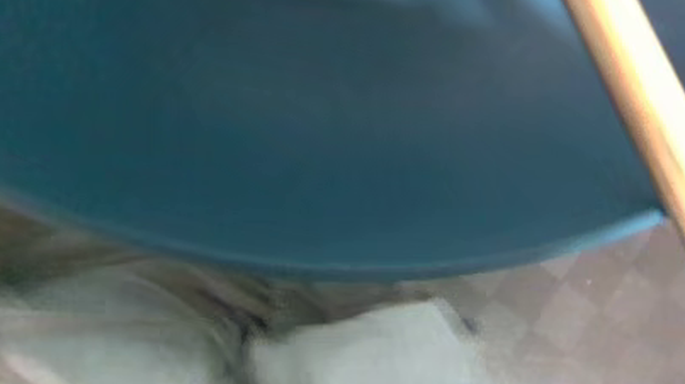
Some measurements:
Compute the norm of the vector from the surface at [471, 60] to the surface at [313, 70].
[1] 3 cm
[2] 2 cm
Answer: [1] 3 cm
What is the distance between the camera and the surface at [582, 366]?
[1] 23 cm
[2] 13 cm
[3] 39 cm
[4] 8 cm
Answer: [2] 13 cm
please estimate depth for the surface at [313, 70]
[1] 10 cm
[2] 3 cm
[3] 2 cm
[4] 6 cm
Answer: [1] 10 cm
